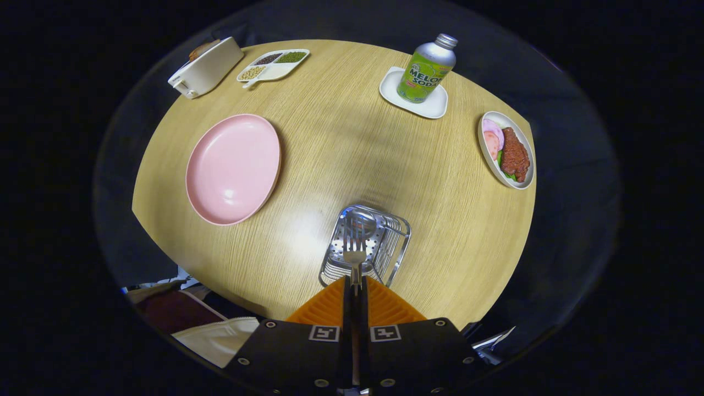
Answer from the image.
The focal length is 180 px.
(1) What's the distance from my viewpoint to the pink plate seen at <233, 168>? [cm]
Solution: Approximately 25.0 cm.
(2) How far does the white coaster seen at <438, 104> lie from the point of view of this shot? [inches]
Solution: Approximately 10.7 in.
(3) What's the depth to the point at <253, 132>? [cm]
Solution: Approximately 24.9 cm.
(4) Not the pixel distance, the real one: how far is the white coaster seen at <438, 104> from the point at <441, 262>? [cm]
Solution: Approximately 33.8 cm.
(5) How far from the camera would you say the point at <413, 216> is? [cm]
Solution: Approximately 27.2 cm.
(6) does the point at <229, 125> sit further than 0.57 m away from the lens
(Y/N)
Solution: N.
